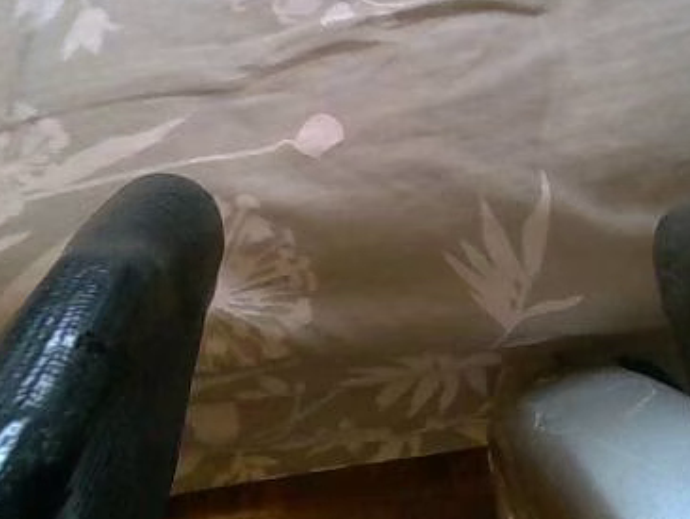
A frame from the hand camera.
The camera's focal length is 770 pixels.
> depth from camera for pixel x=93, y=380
6.4 cm
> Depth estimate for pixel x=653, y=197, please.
27.5 cm
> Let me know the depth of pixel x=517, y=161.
28.5 cm
